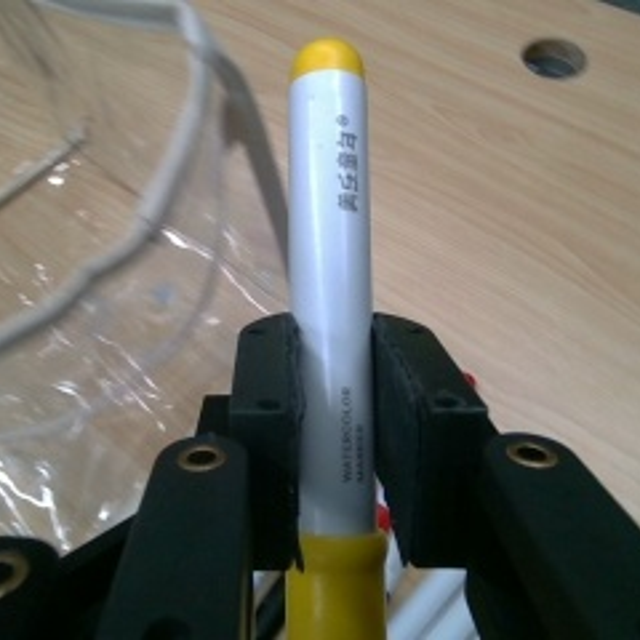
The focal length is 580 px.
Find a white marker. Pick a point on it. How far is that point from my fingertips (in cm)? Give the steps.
Where the fingertips would meet: pixel (327, 353), depth ≈ 11.2 cm
White marker: pixel (332, 281), depth ≈ 10.4 cm
Forward = object depth − fingertip depth = 10.4 − 11.2 = -0.8 cm
Right of the fingertips ≈ 0.0 cm
Down from the fingertips ≈ -1.3 cm
Straight-line distance = √(forward² + right² + down²) = √((-0.8)² + 0.0² + (-1.3)²) = 1.5 cm
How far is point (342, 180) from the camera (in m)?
0.111
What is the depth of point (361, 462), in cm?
9.4
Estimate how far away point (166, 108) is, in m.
0.460
